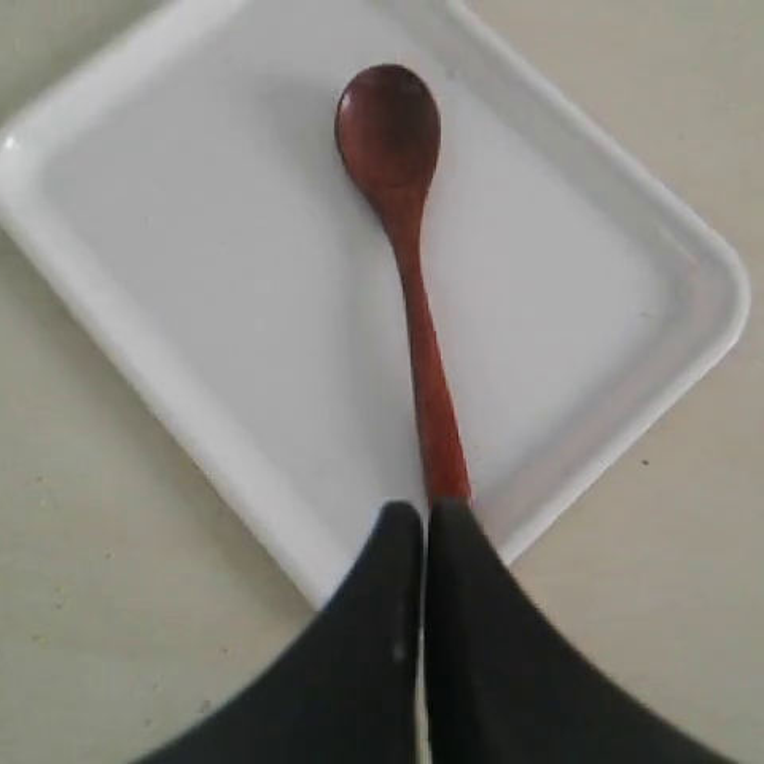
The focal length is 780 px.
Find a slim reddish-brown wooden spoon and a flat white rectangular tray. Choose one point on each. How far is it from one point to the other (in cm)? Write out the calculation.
Slim reddish-brown wooden spoon: pixel (417, 303), depth ~ 29.9 cm
Flat white rectangular tray: pixel (129, 239), depth ~ 31.5 cm
Offset across the image ~ 11.8 cm
Depth offset = 31.5 - 29.9 = 1.6 cm
Straight-line distance = sqrt(offset across the image**2 + depth offset**2) = sqrt(11.8**2 + 1.6**2) = 11.9 cm
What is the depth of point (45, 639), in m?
0.273
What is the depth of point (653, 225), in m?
0.307
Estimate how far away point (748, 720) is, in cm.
25.6
